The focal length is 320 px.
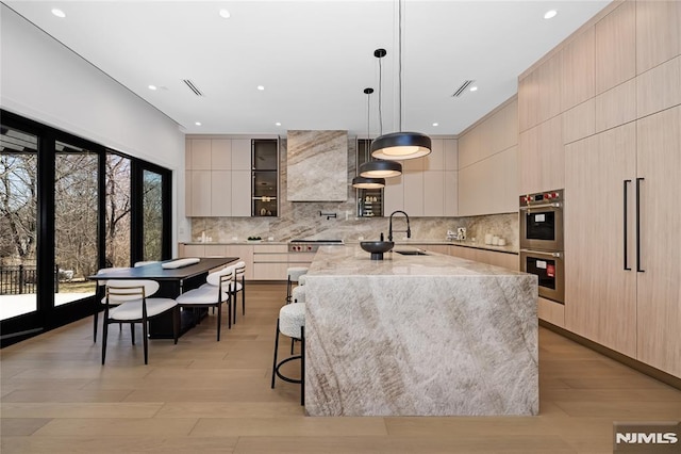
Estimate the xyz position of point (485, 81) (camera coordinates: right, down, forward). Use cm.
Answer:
(189, -189, 411)

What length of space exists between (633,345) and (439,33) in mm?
3206

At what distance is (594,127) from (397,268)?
2.36 m

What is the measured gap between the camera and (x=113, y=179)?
4613 mm

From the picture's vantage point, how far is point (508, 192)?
4645 millimetres

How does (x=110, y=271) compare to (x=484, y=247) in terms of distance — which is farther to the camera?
(x=484, y=247)

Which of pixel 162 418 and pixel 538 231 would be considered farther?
pixel 538 231

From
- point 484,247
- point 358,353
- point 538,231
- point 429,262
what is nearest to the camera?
point 358,353

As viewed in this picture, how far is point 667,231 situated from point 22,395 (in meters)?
4.69

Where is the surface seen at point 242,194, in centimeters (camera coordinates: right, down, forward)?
(-200, -66, 642)

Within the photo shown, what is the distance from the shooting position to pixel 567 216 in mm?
3201

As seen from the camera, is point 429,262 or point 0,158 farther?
point 0,158

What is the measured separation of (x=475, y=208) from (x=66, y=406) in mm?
5782

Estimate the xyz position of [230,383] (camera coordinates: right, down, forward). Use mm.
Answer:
(-830, 1175, 2375)

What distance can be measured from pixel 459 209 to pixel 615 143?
12.5ft

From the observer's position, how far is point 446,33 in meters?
3.09

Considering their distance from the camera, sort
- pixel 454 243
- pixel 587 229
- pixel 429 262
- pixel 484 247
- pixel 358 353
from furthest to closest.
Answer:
pixel 454 243
pixel 484 247
pixel 587 229
pixel 429 262
pixel 358 353

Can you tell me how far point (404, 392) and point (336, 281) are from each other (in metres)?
0.80

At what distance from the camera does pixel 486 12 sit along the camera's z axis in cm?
279

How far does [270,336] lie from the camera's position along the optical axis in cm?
338

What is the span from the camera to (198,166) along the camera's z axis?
20.9ft

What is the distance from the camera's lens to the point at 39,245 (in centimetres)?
338

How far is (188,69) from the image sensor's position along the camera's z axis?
12.5ft
